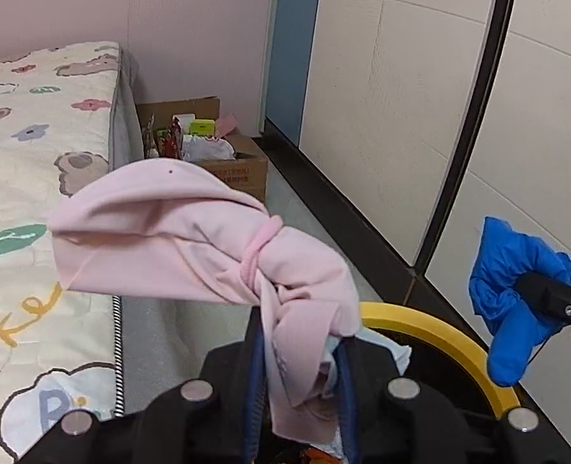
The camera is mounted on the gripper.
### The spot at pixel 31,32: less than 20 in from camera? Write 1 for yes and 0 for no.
0

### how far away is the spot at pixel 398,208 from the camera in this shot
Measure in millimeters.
1028 mm

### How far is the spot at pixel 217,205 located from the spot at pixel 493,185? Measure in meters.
0.755 m

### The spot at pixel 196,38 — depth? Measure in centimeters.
148.2 cm

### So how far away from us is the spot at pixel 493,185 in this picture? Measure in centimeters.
72.4 cm

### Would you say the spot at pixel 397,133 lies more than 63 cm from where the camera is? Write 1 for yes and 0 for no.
1

